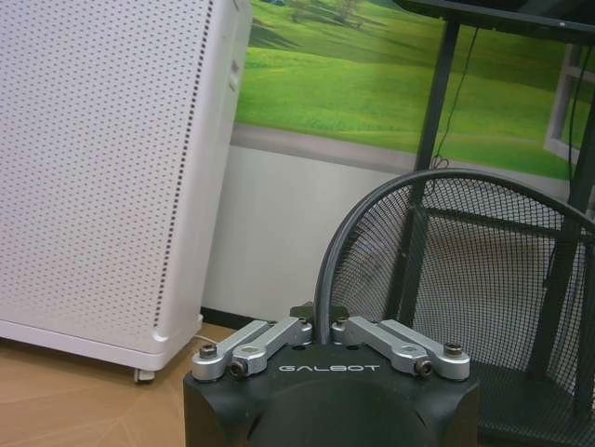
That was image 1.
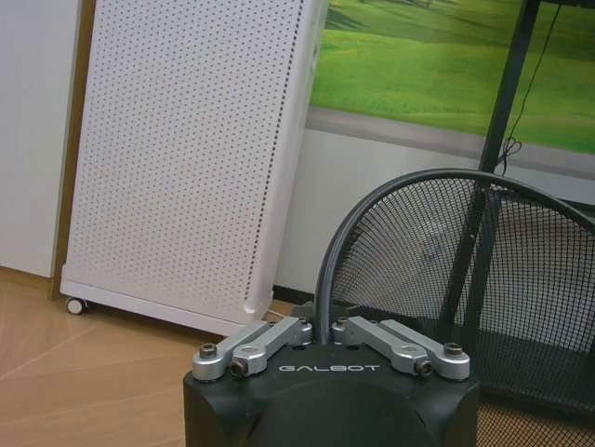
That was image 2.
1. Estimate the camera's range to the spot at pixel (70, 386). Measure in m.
Relative to the camera, the spot at pixel (70, 386) sits at a depth of 0.747 m.
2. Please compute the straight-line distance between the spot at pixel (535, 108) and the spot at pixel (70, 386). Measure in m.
Going straight from the spot at pixel (535, 108) to the spot at pixel (70, 386) covers 1.577 m.
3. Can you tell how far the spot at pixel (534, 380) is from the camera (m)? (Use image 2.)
Looking through the camera, the spot at pixel (534, 380) is about 1.002 m away.
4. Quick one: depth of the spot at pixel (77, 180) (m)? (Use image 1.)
The image puts the spot at pixel (77, 180) at a depth of 0.862 m.
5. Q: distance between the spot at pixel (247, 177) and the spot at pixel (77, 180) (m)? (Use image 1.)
The spot at pixel (247, 177) and the spot at pixel (77, 180) are 0.604 m apart.
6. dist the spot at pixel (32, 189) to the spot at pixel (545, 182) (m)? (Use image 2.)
The distance of the spot at pixel (32, 189) from the spot at pixel (545, 182) is about 1.639 m.
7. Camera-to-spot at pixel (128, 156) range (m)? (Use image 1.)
The depth of the spot at pixel (128, 156) is 0.849 m.
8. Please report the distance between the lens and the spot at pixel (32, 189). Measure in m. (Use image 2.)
Measured from the camera, the spot at pixel (32, 189) is 1.018 m away.
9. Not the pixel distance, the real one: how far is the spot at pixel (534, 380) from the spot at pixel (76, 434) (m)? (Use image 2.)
The vector from the spot at pixel (534, 380) to the spot at pixel (76, 434) has a length of 1.106 m.
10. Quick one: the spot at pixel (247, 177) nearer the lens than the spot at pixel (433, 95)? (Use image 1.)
no
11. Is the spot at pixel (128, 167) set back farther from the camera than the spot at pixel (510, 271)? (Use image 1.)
no
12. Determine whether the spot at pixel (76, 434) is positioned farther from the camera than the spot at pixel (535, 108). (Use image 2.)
no
